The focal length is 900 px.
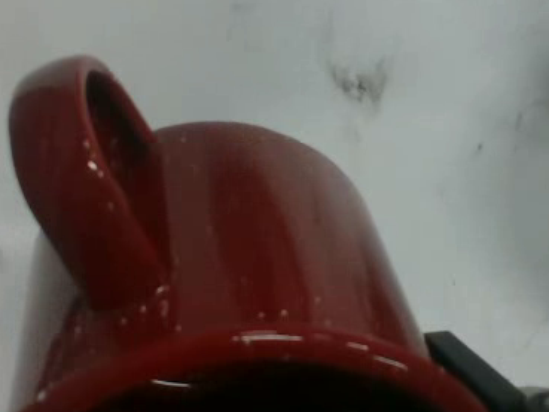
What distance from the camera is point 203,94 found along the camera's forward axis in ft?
1.062

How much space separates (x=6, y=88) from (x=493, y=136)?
17.5cm

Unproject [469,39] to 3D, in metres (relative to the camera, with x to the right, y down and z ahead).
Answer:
(0.067, -0.057, 0.311)

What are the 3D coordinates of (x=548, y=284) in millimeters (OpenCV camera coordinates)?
(95, 27, 313)

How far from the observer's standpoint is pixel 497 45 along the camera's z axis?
0.309m

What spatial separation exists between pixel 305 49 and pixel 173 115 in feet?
0.174

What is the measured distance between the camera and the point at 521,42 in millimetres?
308

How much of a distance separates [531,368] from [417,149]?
87mm

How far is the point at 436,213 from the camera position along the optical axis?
1.034 ft

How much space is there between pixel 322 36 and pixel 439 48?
41 millimetres

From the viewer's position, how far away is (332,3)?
317 mm

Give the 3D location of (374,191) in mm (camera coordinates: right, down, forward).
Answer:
(35, -5, 316)

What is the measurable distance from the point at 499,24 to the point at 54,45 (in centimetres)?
15.7

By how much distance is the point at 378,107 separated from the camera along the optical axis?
0.316 meters

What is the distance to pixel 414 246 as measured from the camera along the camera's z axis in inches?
12.48

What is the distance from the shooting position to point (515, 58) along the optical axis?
30.9 cm

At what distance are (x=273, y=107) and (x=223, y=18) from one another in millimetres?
36

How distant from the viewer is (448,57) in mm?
312
